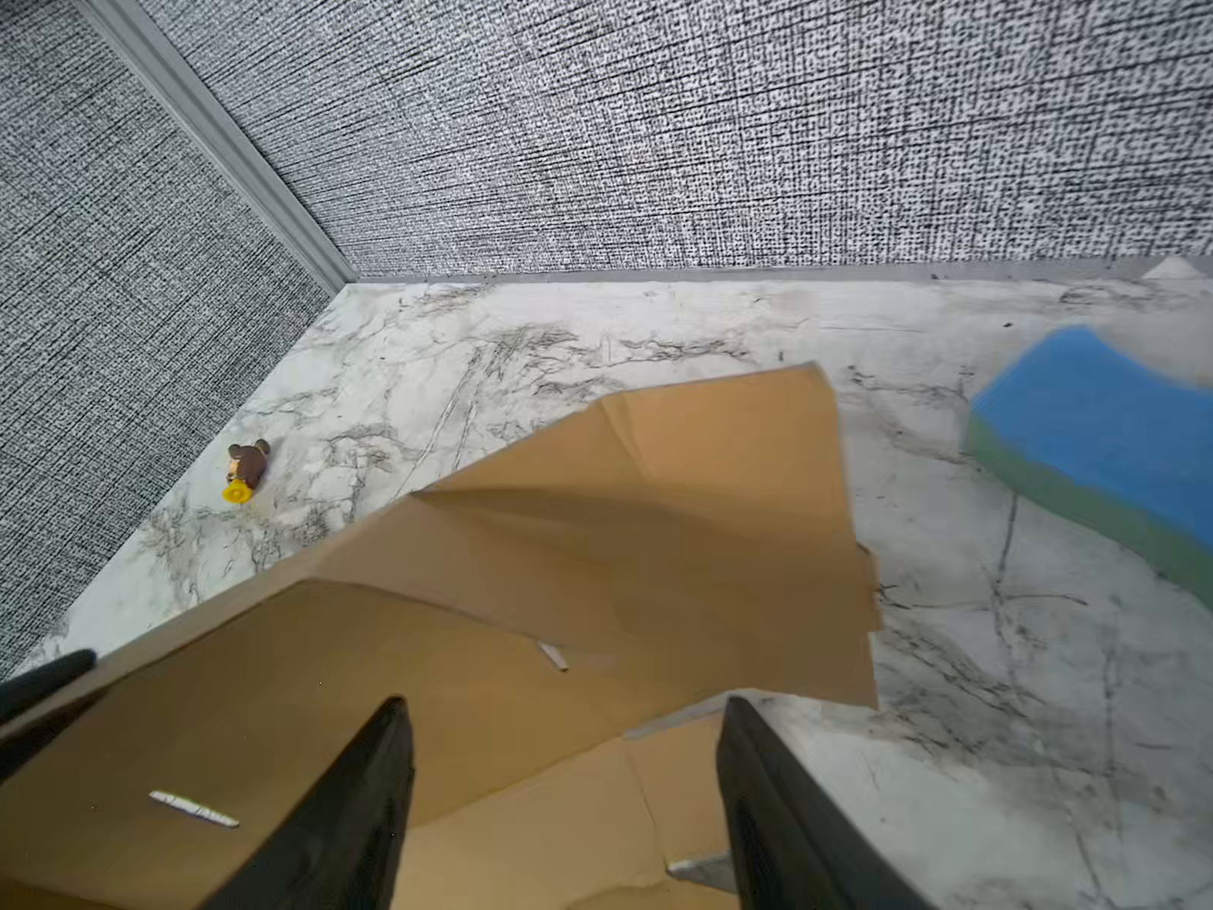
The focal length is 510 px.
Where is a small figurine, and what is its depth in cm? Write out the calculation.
Location: (248, 456)
Edges: (242, 502), (249, 445)
Span in pixels = √((249 − 242)² + (502 − 445)²) = 57 px
Physical span ≈ 5.2 cm
Depth = focal length × physical span / span in pixels = 510 × 5.2 / 57 = 46.5 cm
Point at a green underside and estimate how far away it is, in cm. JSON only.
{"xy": [1173, 551], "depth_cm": 18.3}
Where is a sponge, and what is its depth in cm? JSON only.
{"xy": [1173, 465], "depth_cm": 18.5}
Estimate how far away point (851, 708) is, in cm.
20.9
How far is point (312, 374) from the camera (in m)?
0.588
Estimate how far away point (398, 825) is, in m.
0.085
